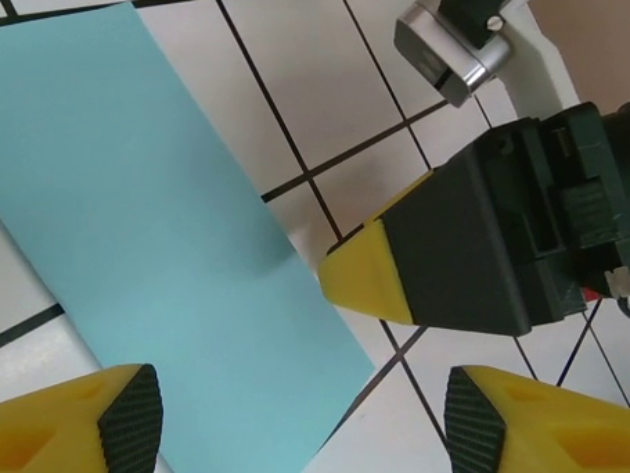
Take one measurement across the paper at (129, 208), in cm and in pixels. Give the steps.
Physical span: about 20.1 cm
Endpoints: (7, 26), (303, 465)
Apparent span = sqrt((303 - 7)^2 + (465 - 26)^2) = 529 px
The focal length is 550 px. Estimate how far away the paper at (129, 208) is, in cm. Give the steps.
Depth = focal length * physical span / apparent span = 550 * 20.1 / 529 = 20.9 cm
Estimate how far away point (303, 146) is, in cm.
27.5
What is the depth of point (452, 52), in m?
0.198
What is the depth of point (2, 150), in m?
0.181
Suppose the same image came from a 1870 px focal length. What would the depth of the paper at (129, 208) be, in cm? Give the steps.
Depth = focal length * physical span / apparent span = 1870 * 20.1 / 529 = 71.1 cm
